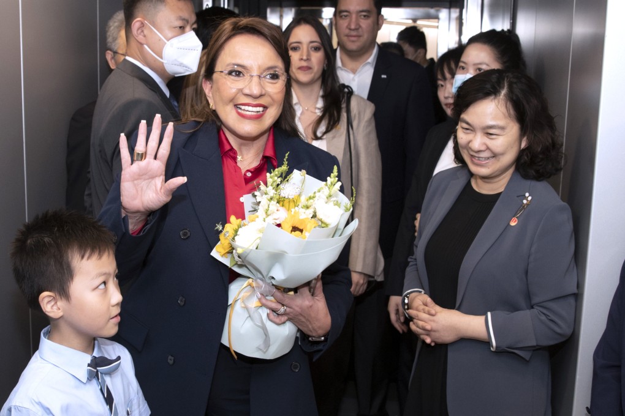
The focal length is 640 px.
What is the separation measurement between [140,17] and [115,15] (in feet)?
2.43

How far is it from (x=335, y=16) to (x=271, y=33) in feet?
7.47

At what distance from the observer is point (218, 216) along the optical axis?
76.9 inches

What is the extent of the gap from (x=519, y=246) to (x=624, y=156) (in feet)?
1.57

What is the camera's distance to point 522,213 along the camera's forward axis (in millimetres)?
2299

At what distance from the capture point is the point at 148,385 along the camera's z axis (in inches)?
78.7

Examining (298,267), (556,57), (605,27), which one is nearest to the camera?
(298,267)

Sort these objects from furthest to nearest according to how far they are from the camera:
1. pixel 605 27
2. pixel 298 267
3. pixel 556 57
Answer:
1. pixel 556 57
2. pixel 605 27
3. pixel 298 267

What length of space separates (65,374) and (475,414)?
1421 millimetres

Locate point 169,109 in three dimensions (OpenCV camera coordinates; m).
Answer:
(-0.71, -0.49, 3.18)

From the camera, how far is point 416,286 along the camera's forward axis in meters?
2.63

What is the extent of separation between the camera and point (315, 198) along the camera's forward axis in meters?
1.78

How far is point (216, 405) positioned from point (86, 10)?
2.78 meters

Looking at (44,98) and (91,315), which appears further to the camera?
(44,98)

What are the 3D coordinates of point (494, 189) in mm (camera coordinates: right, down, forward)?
(700, -69, 2471)

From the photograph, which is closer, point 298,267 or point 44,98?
point 298,267

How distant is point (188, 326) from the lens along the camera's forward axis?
194 centimetres

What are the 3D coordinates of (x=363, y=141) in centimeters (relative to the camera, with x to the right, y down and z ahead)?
(27, -36, 342)

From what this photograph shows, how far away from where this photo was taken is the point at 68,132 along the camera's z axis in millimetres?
3500

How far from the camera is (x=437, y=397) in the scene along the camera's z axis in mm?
2453

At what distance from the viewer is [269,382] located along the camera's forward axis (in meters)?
2.01

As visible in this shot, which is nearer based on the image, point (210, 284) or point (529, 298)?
point (210, 284)

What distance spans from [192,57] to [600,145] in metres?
2.10
